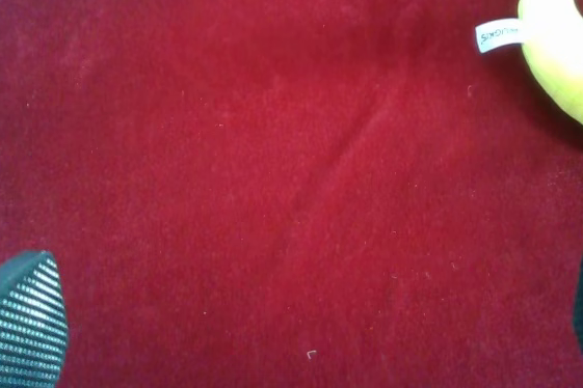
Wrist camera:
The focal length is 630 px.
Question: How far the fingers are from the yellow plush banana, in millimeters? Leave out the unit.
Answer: 364

